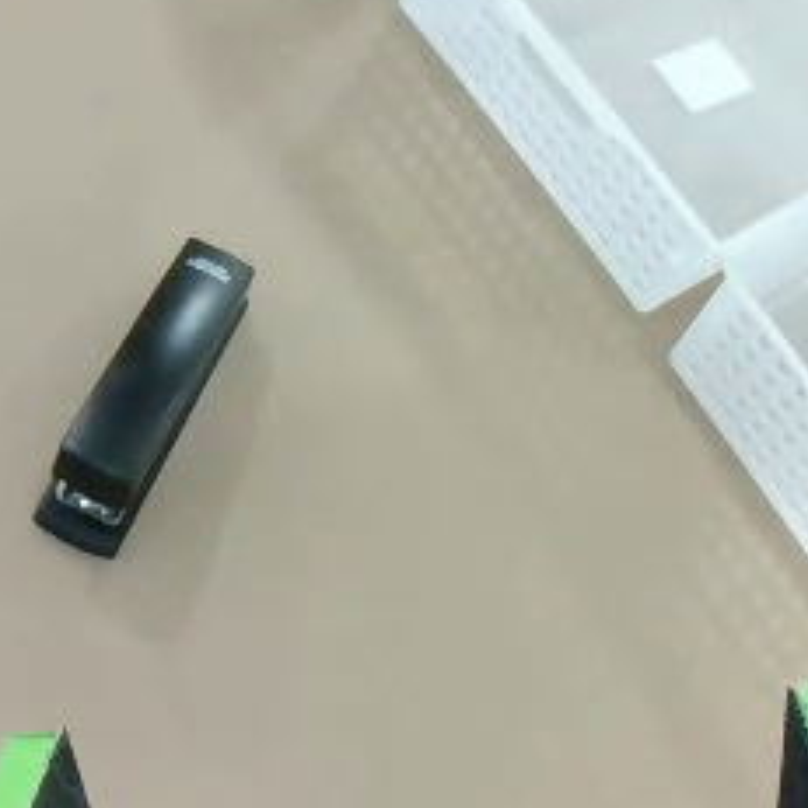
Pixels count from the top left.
Input: right or left: to end up in the horizontal centre of the frame, which way does the black stapler move?
Output: right
Input: Can you tell me if the black stapler is too wide for a gripper that opens to 5 cm? Write 1 for yes and 0 for no.
Output: 0
